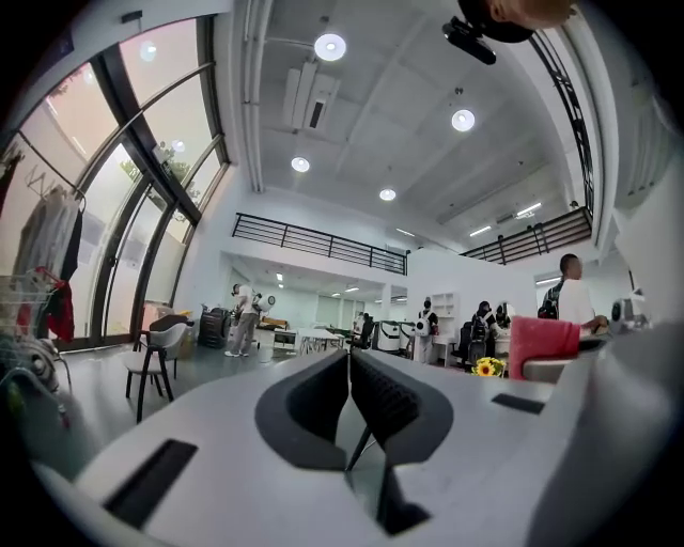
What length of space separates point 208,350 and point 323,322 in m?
4.74

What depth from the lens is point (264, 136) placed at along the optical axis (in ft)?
11.32

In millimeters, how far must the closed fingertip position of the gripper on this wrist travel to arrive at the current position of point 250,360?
3541

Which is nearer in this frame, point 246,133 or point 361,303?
point 246,133

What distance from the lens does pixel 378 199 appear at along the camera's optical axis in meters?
5.77

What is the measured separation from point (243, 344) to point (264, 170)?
5197 mm

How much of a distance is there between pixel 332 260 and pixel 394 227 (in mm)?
2772

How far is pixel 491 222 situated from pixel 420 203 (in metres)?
3.15

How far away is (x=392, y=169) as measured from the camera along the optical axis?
14.950 ft

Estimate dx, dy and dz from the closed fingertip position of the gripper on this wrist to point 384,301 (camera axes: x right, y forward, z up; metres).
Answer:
(1.305, 5.208, -0.999)

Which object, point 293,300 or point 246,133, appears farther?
point 293,300

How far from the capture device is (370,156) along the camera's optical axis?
423.5cm

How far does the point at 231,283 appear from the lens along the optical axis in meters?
4.64

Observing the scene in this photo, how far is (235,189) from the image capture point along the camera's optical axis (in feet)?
12.00

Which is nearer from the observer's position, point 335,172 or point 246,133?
point 246,133

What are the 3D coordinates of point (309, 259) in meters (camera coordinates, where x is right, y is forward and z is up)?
(-1.056, 4.683, 0.344)

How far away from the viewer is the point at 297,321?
664.0 centimetres

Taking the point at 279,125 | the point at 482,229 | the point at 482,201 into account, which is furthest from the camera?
the point at 482,229

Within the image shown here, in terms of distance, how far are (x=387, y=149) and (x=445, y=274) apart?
393.5cm

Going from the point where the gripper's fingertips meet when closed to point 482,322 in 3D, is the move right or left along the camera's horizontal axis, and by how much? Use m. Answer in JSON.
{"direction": "right", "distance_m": 2.595}

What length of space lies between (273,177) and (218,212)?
231.7 centimetres

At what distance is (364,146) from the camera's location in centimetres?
395.0

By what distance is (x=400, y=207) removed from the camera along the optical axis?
19.940 feet

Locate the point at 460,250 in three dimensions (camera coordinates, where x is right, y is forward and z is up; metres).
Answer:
(5.346, 6.597, 0.942)

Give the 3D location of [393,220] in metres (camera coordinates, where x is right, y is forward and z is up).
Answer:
(1.837, 5.846, 1.903)

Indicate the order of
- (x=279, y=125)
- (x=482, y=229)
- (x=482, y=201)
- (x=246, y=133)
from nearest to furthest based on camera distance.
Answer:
(x=246, y=133)
(x=279, y=125)
(x=482, y=201)
(x=482, y=229)

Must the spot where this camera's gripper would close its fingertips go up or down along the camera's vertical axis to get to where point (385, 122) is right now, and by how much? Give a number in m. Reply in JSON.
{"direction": "up", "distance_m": 3.843}
